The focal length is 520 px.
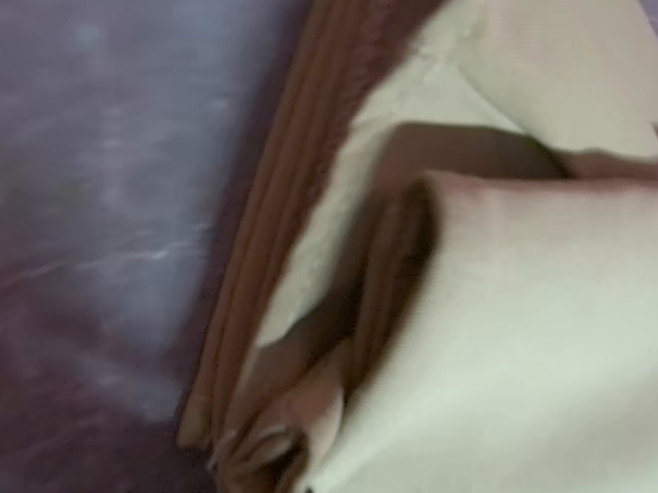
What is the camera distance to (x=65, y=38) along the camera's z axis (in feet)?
0.197

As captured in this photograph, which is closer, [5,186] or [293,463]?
[5,186]

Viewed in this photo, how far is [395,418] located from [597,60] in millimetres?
79

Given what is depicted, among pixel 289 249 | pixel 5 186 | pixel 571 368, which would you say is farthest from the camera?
pixel 571 368

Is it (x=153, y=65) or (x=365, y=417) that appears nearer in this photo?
(x=153, y=65)

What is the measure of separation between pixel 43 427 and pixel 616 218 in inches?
4.11

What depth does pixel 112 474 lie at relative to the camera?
3.11 inches

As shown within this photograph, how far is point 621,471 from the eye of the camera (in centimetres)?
13.5

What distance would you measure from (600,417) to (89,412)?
107 mm

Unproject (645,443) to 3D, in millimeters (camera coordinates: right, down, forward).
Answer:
(75, 44, 138)

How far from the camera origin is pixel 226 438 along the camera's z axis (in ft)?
0.278

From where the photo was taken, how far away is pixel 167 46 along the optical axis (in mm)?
69

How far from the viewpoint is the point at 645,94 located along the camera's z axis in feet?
0.440

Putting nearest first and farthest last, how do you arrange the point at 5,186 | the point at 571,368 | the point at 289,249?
the point at 5,186, the point at 289,249, the point at 571,368

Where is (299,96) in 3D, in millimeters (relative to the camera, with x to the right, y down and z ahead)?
(-5, -22, 82)

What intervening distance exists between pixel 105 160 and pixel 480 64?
0.204 feet

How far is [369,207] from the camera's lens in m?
0.088

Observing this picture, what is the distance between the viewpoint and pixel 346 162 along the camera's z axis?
82mm

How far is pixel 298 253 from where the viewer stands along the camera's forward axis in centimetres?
8.2

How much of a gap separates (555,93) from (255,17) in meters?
0.059

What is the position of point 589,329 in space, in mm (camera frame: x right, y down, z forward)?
(50, 15, 111)
